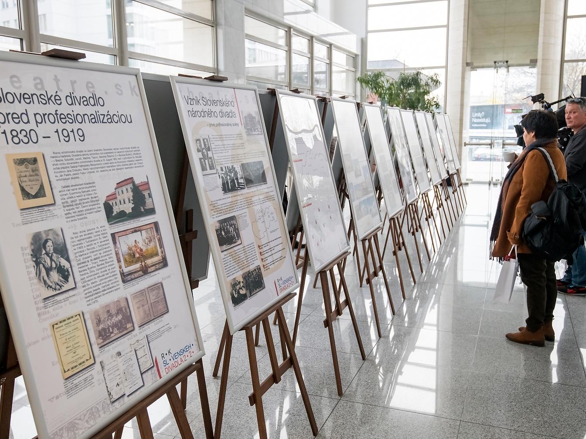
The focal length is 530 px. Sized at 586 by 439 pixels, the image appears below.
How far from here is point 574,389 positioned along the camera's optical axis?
3014 millimetres

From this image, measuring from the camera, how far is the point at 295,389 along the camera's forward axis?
3.04 metres

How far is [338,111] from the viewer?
3.66 meters

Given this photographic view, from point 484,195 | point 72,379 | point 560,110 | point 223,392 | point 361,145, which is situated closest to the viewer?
point 72,379

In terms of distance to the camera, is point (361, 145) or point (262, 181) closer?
point (262, 181)

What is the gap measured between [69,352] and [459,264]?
5.19m

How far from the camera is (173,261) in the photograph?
175cm

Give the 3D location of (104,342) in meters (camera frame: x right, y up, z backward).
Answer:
(-0.51, -0.33, -1.44)

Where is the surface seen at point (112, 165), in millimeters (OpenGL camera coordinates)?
(-536, 161, -1578)

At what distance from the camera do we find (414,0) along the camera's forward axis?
1438cm

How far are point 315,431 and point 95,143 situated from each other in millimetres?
1757

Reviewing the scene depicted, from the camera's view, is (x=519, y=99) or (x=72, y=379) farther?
(x=519, y=99)

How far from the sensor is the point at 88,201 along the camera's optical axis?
146 centimetres

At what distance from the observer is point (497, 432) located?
2.59 m

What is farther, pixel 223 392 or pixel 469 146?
pixel 469 146

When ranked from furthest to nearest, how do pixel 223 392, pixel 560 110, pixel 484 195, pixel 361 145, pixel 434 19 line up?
pixel 434 19, pixel 484 195, pixel 560 110, pixel 361 145, pixel 223 392

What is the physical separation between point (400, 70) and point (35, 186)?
14.5 m

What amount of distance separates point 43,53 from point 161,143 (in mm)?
813

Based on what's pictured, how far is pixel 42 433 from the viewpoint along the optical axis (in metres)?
1.23

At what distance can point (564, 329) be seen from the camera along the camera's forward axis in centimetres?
394

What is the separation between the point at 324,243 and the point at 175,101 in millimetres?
1270

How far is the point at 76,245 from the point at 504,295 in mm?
3208

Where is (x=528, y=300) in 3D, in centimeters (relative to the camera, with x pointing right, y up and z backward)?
(163, -56, -363)
